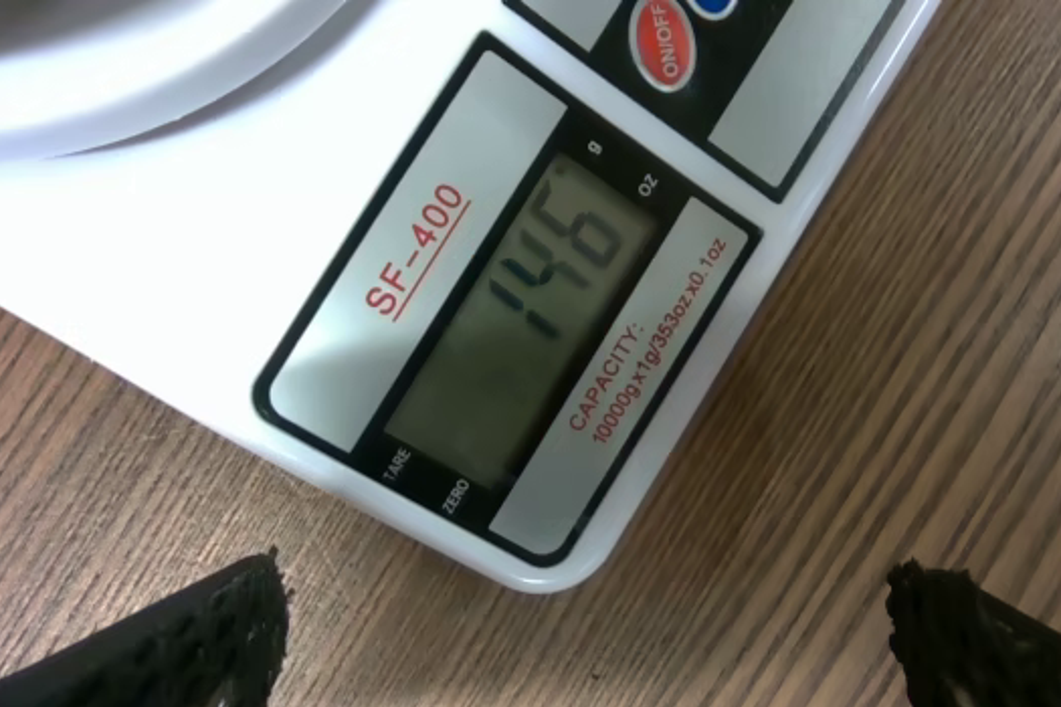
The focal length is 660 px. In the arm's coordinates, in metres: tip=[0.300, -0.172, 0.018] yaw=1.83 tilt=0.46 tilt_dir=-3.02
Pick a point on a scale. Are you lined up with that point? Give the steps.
Scale: at (427, 265)
Where the gripper would land: (595, 567)
Error right in the image: about -0.026 m
Error up in the image: about 0.049 m
Image right, in the arm's axes = (cos(yaw), sin(yaw)) = (cos(1.83), sin(1.83)) = (-0.256, 0.967)
Image up, in the arm's axes = (-sin(yaw), cos(yaw)) = (-0.967, -0.256)
Move = error right * image right + error up * image up = -0.026 * (-0.256, 0.967) + 0.049 * (-0.967, -0.256) = (-0.041, -0.038) m
New position = tip + move = (0.300, -0.172) + (-0.041, -0.038) = (0.259, -0.210) m
Length of the move = sqrt((-0.041)^2 + (-0.038)^2) = 0.056 m
Lined up (within 0.02 m)? 0.056 >= 0.02, so no
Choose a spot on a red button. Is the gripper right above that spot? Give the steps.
Red button: at (665, 53)
Where the gripper would land: (595, 567)
Error right in the image: about 0.011 m
Error up in the image: about 0.084 m
Image right, in the arm's axes = (cos(yaw), sin(yaw)) = (cos(1.83), sin(1.83)) = (-0.256, 0.967)
Image up, in the arm's axes = (-sin(yaw), cos(yaw)) = (-0.967, -0.256)
Move = error right * image right + error up * image up = 0.011 * (-0.256, 0.967) + 0.084 * (-0.967, -0.256) = (-0.084, -0.011) m
New position = tip + move = (0.300, -0.172) + (-0.084, -0.011) = (0.216, -0.183) m
Length of the move = sqrt((-0.084)^2 + (-0.011)^2) = 0.085 m
Lined up (within 0.02 m)? 0.085 >= 0.02, so no
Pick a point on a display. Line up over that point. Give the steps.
Display: at (520, 332)
Where the gripper would land: (595, 567)
Error right in the image: about -0.013 m
Error up in the image: about 0.039 m
Image right, in the arm's axes = (cos(yaw), sin(yaw)) = (cos(1.83), sin(1.83)) = (-0.256, 0.967)
Image up, in the arm's axes = (-sin(yaw), cos(yaw)) = (-0.967, -0.256)
Move = error right * image right + error up * image up = -0.013 * (-0.256, 0.967) + 0.039 * (-0.967, -0.256) = (-0.034, -0.023) m
New position = tip + move = (0.300, -0.172) + (-0.034, -0.023) = (0.266, -0.195) m
Length of the move = sqrt((-0.034)^2 + (-0.023)^2) = 0.041 m
Lined up already (within 0.02 m)? 0.041 >= 0.02, so no
